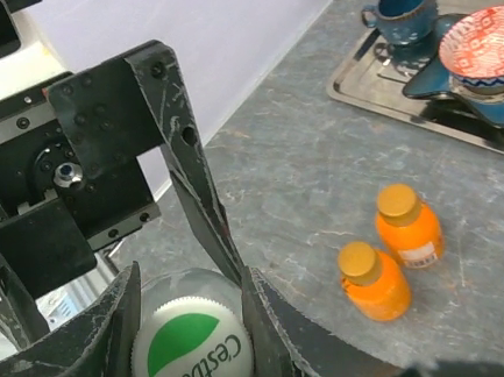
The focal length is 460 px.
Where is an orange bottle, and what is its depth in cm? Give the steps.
Pixel: (374, 282)
Endpoints: (346, 295), (399, 266)
Size in pixels = √((399 - 346)² + (295 - 266)²) = 60 px
Actual size ≈ 6.1 cm
Depth = focal length × actual size / size in pixels = 460 × 6.1 / 60 = 46.8 cm
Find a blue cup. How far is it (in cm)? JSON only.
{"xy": [405, 14], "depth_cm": 64.9}
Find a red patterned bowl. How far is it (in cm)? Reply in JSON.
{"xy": [494, 48], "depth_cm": 58.8}
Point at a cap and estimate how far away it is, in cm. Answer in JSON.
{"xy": [193, 357], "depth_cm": 11.4}
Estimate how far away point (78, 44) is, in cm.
70.5
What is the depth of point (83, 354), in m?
0.08
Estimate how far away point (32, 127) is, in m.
0.21
